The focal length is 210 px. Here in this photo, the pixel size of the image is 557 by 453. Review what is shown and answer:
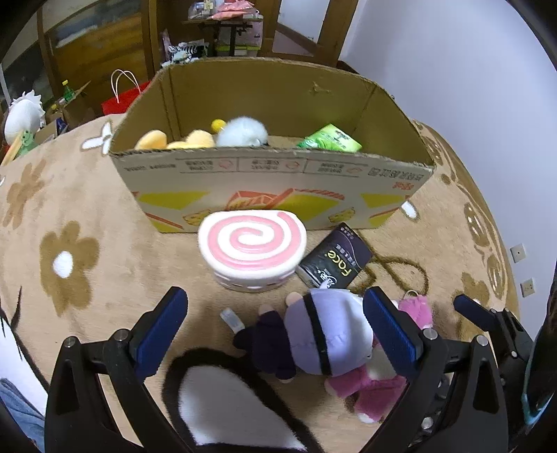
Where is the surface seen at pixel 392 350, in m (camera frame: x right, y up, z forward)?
(0.050, -0.052, 0.070)

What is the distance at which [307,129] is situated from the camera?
260 millimetres

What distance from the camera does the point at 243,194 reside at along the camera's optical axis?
0.15m

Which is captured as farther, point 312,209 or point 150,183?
point 312,209

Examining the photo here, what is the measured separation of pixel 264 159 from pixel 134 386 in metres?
0.12

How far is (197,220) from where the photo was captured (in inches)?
6.81

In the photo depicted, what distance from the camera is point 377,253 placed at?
0.694ft

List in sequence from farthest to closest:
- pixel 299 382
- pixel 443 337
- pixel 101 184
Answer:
pixel 101 184
pixel 443 337
pixel 299 382

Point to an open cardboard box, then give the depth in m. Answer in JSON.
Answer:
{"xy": [272, 174], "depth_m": 0.130}

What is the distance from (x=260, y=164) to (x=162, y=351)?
10.9 centimetres

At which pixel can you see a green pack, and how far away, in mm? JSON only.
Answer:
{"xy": [331, 139], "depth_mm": 232}

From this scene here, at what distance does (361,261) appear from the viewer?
18.4cm

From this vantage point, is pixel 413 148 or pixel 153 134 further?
pixel 413 148

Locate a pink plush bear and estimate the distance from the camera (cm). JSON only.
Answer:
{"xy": [376, 383], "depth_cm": 12.5}

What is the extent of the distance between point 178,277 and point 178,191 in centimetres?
8.2

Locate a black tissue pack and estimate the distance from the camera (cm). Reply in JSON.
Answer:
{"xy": [334, 260], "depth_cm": 18.0}

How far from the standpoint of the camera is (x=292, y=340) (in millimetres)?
132

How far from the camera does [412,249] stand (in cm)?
22.0

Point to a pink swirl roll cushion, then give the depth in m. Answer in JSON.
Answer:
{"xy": [252, 247], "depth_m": 0.145}

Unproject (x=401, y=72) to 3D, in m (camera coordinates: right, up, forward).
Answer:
(0.885, 1.091, 1.015)

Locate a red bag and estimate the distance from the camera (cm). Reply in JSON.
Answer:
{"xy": [122, 99], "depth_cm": 52.5}

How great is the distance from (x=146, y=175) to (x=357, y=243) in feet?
0.59

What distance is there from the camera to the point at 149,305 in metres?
0.16
